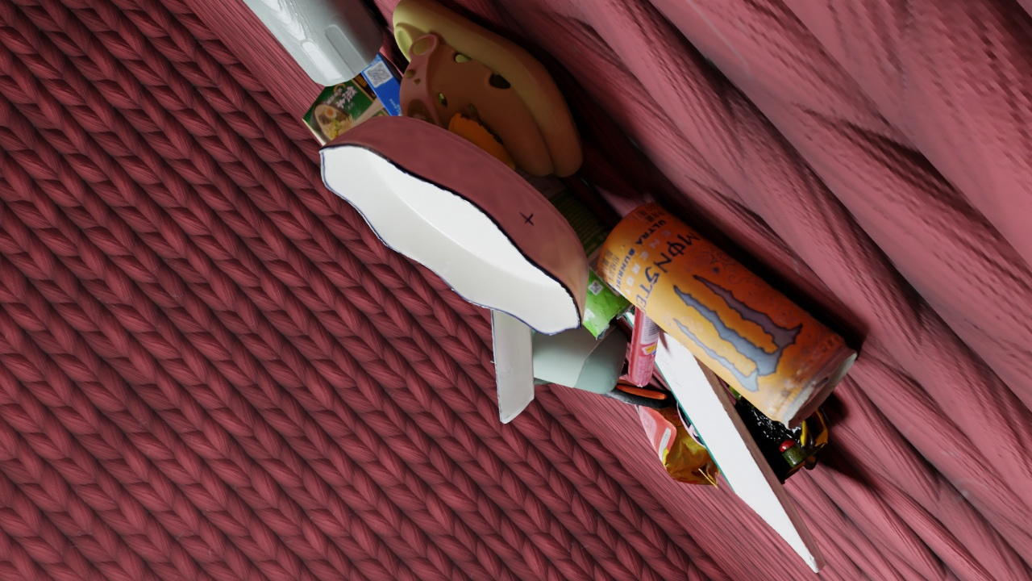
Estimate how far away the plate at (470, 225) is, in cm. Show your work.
Edges: (324, 145), (581, 324)
True size ≈ 21.0 cm
Apparent size = √((581 - 324)² + (324 - 145)²) = 313 px
Focal length ≈ 740 px
Distance = focal length · true size / apparent size = 740 · 21.0 / 313 = 49.6 cm
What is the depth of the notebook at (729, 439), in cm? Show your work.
Edges: (665, 335), (817, 573)
True size ≈ 22.8 cm
Apparent size = √((817 - 665)² + (573 - 335)²) = 282 px
Distance = focal length · true size / apparent size = 740 · 22.8 / 282 = 59.8 cm
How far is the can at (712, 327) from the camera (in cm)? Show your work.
Edges: (617, 224), (828, 396)
True size ≈ 15.6 cm
Apparent size = √((828 - 617)² + (396 - 224)²) = 272 px
Distance = focal length · true size / apparent size = 740 · 15.6 / 272 = 42.4 cm
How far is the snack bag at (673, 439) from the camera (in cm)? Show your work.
Edges: (627, 381), (696, 484)
True size ≈ 16.4 cm
Apparent size = √((696 - 627)² + (484 - 381)²) = 124 px
Distance = focal length · true size / apparent size = 740 · 16.4 / 124 = 97.9 cm
